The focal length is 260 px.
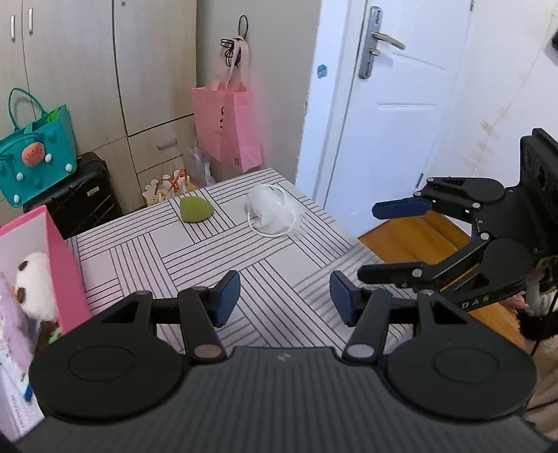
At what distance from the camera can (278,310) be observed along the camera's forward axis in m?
0.299

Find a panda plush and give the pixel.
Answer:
(35, 289)

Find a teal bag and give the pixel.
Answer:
(35, 153)

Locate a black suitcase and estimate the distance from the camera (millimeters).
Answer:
(77, 199), 649 millimeters

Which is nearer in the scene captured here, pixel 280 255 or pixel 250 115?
pixel 280 255

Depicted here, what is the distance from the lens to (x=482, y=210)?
0.564 feet

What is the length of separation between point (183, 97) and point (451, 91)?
4.105ft

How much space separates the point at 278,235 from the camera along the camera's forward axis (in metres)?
0.380

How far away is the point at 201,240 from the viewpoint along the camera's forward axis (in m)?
0.367

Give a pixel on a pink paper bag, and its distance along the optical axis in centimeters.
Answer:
(227, 125), 78.1 centimeters

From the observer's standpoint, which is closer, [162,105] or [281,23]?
[281,23]

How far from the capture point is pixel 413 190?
1.331m

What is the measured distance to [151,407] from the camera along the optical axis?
0.038 meters

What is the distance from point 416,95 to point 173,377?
3.474 ft

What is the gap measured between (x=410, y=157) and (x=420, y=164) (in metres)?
0.160

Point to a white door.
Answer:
(384, 115)

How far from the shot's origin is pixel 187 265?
33.0 centimetres

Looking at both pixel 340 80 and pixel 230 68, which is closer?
pixel 340 80

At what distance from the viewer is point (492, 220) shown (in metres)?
0.160

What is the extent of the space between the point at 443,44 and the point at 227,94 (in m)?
0.872

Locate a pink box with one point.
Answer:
[59,265]

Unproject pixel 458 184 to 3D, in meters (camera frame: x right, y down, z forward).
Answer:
(0.173, -0.030, 0.214)

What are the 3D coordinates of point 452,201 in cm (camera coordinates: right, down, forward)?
(15.0, -1.2, 19.6)
